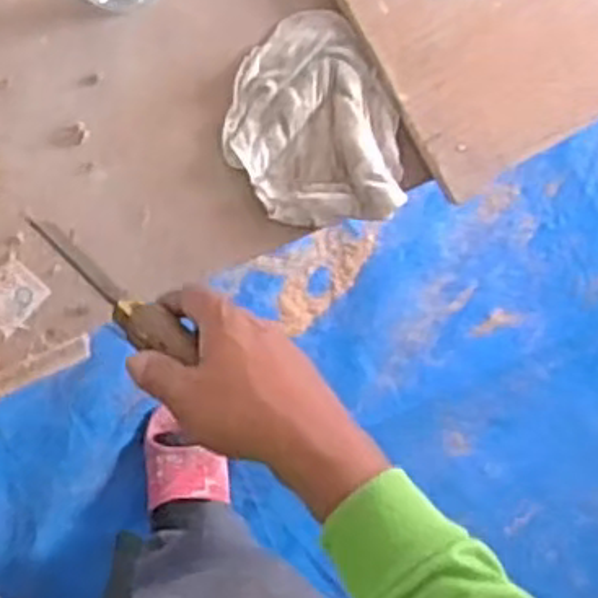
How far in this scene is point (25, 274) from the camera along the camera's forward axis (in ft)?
2.36

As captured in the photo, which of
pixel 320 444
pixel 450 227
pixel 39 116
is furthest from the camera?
pixel 450 227

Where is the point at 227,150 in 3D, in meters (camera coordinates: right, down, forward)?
(-0.054, -0.112, 0.746)

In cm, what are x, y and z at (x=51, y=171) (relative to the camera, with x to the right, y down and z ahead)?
(-18.3, -9.4, 72.2)

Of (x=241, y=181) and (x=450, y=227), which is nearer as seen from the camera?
(x=241, y=181)

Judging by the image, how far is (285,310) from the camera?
148.2cm

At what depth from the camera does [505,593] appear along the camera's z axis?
457 mm

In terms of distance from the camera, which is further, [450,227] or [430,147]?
[450,227]

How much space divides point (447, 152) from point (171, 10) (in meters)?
0.24

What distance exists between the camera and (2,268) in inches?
28.14

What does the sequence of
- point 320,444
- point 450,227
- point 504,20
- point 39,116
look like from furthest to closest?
point 450,227
point 504,20
point 39,116
point 320,444

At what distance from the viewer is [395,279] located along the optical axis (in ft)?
5.00

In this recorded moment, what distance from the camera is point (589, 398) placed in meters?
1.61

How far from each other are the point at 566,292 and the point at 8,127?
3.560ft

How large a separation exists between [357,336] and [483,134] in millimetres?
755

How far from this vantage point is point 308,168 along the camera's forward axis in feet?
2.46

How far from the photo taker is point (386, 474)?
481 mm

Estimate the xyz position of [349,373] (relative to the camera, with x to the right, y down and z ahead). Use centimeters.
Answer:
(7.3, 10.9, 149.6)

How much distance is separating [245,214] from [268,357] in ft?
0.84

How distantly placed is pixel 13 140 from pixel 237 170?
0.17m

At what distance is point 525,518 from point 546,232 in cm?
43.9

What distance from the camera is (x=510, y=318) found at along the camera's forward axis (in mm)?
1559

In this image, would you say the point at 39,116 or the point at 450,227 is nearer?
the point at 39,116
